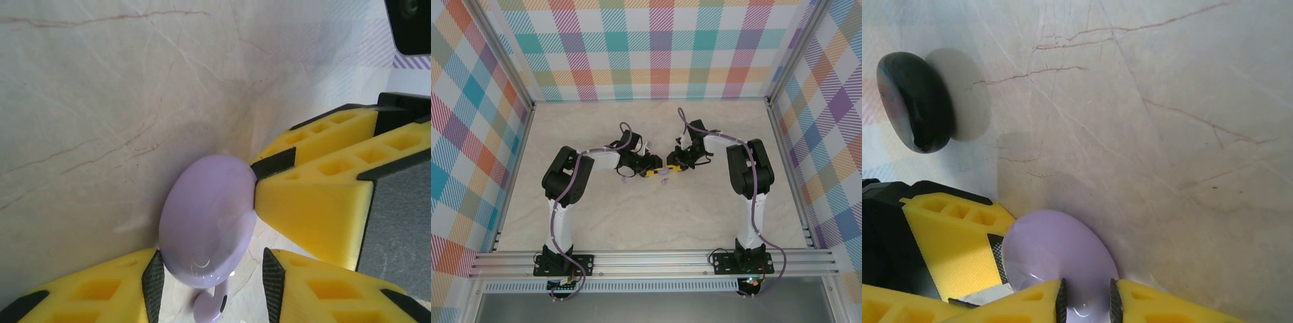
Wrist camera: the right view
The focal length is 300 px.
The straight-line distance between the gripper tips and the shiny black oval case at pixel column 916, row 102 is 11 centimeters.
